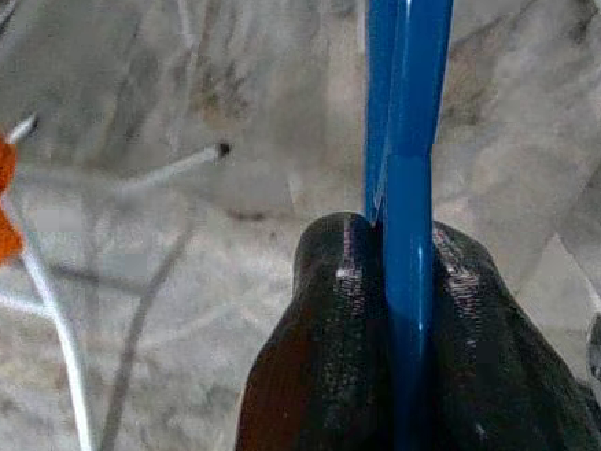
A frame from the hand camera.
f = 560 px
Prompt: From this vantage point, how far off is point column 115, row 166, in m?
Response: roughly 1.13 metres

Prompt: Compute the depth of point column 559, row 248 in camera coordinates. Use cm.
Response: roughly 84 centimetres

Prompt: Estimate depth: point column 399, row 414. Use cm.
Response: roughly 6 centimetres

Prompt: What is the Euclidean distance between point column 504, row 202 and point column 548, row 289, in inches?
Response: roughly 7 inches

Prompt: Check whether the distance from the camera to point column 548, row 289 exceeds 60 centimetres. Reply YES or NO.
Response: YES

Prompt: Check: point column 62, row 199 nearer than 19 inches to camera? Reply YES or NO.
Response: NO

